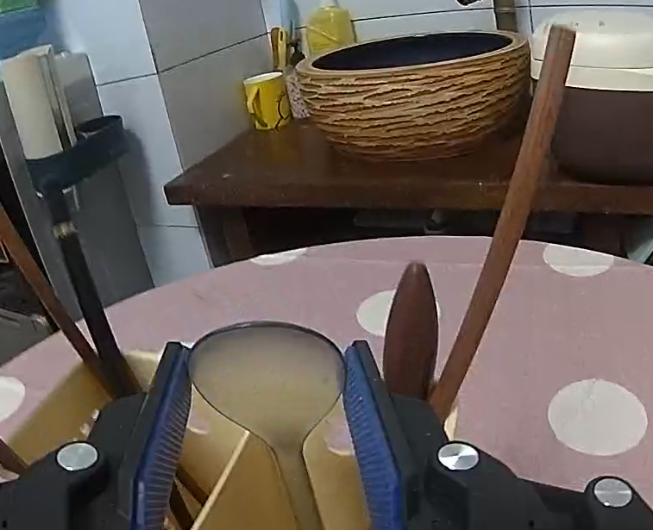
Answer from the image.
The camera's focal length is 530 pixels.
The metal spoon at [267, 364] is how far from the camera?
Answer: 13.5 cm
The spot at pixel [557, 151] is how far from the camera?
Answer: 62.8 cm
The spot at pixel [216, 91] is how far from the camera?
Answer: 99.5 cm
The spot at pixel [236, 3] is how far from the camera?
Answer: 102.3 cm
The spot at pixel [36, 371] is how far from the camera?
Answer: 44.7 cm
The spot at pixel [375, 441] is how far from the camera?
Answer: 9.5 cm
